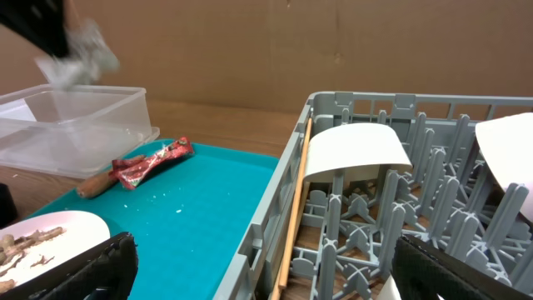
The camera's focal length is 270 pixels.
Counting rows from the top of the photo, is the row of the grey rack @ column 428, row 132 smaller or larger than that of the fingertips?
smaller
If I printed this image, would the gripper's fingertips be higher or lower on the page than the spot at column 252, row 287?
higher
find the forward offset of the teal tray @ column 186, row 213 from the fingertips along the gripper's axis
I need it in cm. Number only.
22.3
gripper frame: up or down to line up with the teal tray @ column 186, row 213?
down
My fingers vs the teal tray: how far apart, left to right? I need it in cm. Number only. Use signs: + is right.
-10.7
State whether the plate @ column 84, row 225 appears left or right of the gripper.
left
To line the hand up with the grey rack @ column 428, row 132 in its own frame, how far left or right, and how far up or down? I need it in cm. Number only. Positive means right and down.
[20.2, 4.9]
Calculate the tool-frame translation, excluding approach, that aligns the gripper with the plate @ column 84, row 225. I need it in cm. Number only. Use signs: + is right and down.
[-22.8, 15.7]
